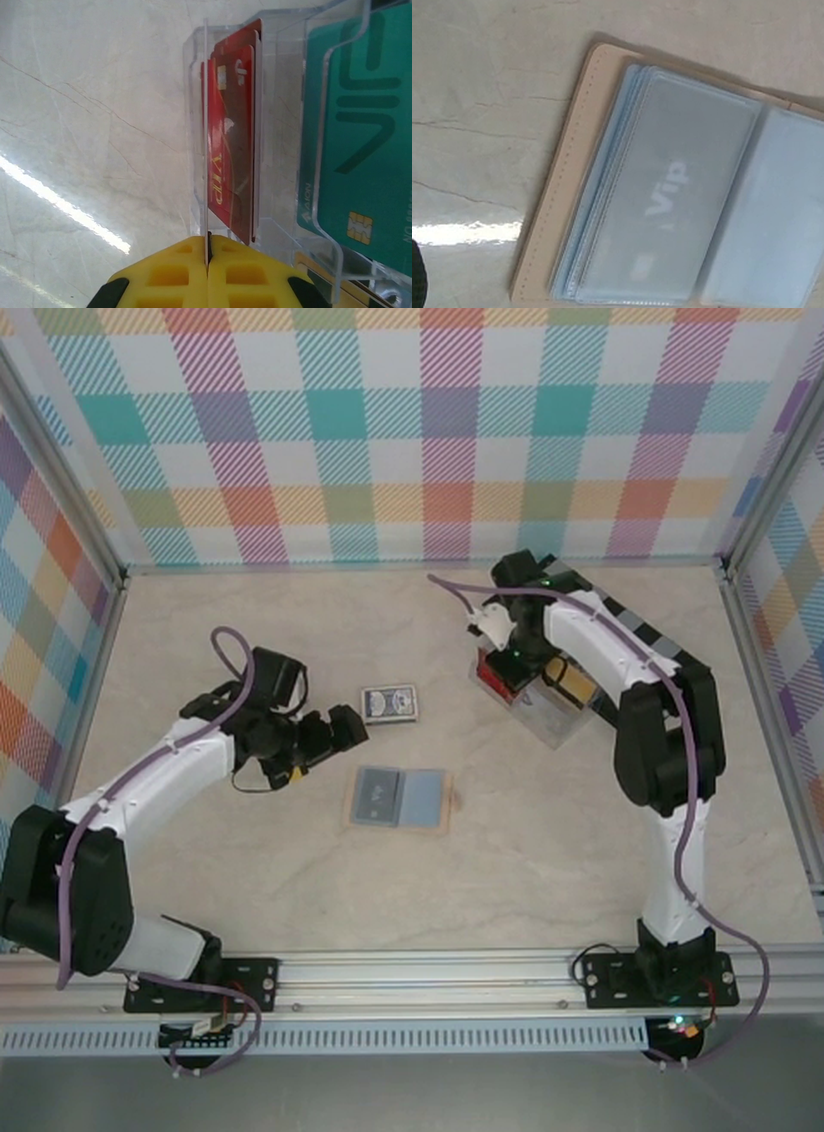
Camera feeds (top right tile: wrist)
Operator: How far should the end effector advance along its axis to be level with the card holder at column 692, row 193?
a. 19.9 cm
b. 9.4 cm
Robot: b
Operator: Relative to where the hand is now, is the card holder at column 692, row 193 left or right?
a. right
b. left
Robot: a
